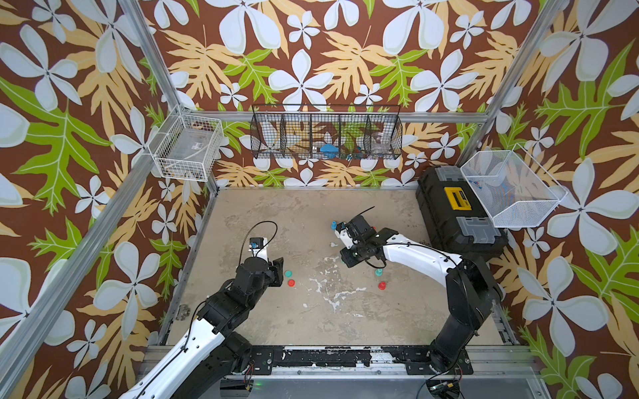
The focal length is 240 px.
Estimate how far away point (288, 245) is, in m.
1.027
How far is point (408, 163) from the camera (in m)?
1.150
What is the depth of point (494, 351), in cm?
79.1
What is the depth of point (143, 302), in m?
0.755
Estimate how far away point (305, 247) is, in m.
1.022
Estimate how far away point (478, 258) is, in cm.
49.6
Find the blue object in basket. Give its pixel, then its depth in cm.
(329, 150), 96.5 cm
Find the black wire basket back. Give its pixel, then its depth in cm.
(330, 132), 100.5 cm
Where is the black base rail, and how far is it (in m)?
(261, 360), 0.758 m
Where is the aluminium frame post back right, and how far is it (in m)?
(503, 100), 0.884 m
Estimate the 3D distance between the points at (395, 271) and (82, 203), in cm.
96.3
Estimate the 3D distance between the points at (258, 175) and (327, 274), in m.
0.605
